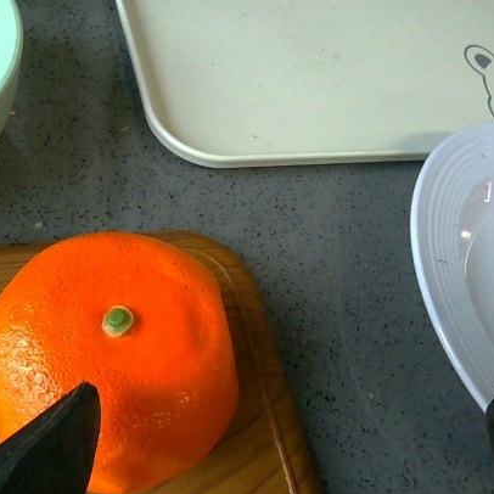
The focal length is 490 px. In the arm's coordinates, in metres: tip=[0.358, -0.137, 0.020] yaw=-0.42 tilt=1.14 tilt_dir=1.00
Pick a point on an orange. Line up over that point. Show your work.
Orange: at (163, 374)
Spot straight below the gripper: (196, 487)
Gap right in the image ≈ -0.024 m
Gap up in the image ≈ 0.014 m
Image right, in the arm's axes = (cos(yaw), sin(yaw)) = (cos(-0.42), sin(-0.42)) = (0.913, -0.408)
Image up, in the arm's axes = (-sin(yaw), cos(yaw)) = (0.408, 0.913)
Move = gap right · image right + gap up · image up = -0.024 · (0.913, -0.408) + 0.014 · (0.408, 0.913) = (-0.016, 0.023) m
Target = tip + move = (0.358, -0.137) + (-0.016, 0.023) = (0.342, -0.114) m
Length of the move = √((-0.016)² + 0.023²) = 0.028 m
Already lined up (within 0.02 m)? 0.028 ≥ 0.02, so no
